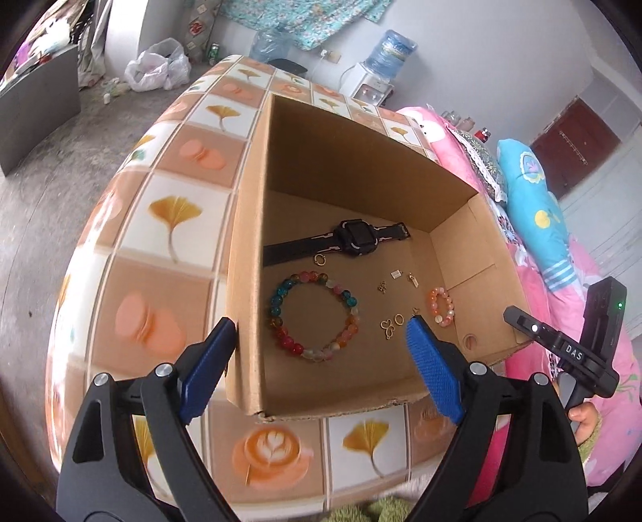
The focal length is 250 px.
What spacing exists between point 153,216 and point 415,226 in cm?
32.5

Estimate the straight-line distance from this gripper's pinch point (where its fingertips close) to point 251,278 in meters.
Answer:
0.050

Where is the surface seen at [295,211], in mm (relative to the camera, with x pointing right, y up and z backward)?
(-29, 46, -254)

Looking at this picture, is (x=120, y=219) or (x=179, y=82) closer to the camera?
(x=120, y=219)

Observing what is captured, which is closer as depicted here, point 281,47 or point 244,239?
point 244,239

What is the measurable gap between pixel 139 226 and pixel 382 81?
5.975 feet

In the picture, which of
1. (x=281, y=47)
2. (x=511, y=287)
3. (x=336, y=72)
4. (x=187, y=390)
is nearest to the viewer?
(x=187, y=390)

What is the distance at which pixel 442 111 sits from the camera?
5.847 ft

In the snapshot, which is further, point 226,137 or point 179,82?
point 179,82

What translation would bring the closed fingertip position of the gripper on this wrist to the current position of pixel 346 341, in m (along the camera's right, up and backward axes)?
(0.021, -0.042, -0.083)

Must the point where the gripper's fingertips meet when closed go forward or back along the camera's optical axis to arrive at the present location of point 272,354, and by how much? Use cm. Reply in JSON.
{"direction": "forward", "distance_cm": 5.0}

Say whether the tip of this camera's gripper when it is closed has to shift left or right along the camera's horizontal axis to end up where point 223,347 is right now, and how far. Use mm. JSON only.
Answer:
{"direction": "left", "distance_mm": 43}

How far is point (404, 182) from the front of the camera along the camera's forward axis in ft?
0.867

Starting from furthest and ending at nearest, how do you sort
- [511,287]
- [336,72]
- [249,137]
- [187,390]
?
[336,72] → [249,137] → [511,287] → [187,390]

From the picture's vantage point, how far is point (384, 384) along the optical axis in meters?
0.207

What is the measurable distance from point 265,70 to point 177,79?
100.3 cm

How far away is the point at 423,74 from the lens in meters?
1.482

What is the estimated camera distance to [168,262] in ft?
0.573

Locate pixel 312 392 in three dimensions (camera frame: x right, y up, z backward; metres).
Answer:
(-0.009, -0.112, -0.179)

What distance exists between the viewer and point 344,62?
1.448 meters

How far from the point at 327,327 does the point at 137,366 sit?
163 mm

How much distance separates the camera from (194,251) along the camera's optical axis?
19.1cm

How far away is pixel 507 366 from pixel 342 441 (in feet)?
1.138

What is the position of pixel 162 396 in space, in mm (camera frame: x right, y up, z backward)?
(-49, -43, -54)

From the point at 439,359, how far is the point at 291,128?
202mm

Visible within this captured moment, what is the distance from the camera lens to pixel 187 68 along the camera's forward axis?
931 millimetres

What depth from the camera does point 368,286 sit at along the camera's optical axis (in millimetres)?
256
